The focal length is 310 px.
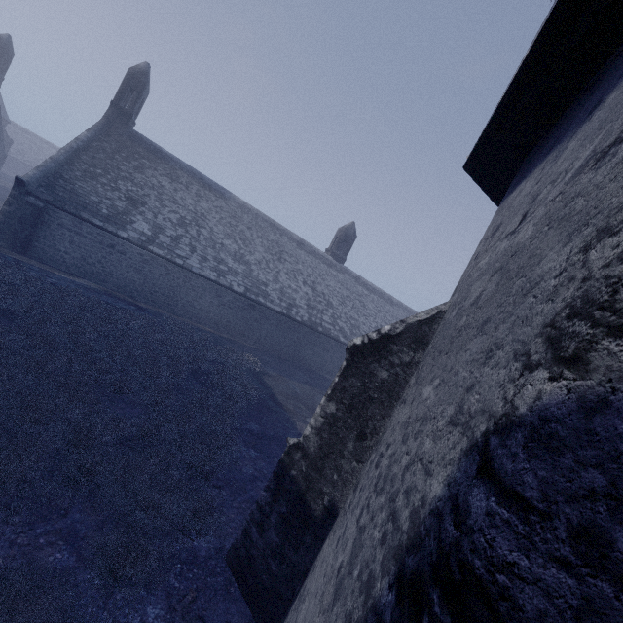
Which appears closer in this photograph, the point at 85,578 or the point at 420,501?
the point at 420,501

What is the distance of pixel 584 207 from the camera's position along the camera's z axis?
1.66 metres

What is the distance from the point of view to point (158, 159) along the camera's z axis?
68.6 feet

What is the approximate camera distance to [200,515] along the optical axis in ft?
17.6

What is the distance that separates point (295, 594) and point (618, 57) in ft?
21.4

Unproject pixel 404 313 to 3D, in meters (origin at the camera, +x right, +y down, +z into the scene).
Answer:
(10.00, 0.26, 33.50)

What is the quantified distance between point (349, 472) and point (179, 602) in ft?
9.27

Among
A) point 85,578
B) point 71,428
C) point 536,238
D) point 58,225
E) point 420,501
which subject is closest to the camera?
point 420,501

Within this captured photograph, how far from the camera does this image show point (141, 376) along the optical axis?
891cm

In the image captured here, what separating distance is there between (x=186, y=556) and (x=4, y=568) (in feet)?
6.87

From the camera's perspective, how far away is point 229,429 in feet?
28.7

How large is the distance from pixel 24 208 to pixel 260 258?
41.4 feet

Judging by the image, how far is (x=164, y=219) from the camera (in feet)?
61.4

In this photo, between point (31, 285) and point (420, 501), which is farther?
point (31, 285)

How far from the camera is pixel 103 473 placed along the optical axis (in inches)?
201

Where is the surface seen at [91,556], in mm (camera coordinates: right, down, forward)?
(-2917, 3239, 4121)

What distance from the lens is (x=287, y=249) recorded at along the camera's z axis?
25562mm

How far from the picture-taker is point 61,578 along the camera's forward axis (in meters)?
3.44

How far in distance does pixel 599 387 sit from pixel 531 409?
0.23 m

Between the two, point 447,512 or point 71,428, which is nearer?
point 447,512

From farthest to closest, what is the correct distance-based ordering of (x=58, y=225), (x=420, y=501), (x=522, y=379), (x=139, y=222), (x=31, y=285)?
(x=139, y=222) → (x=58, y=225) → (x=31, y=285) → (x=420, y=501) → (x=522, y=379)

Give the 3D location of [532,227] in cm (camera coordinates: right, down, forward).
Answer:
(167, -63, 234)

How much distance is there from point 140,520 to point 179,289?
1549cm
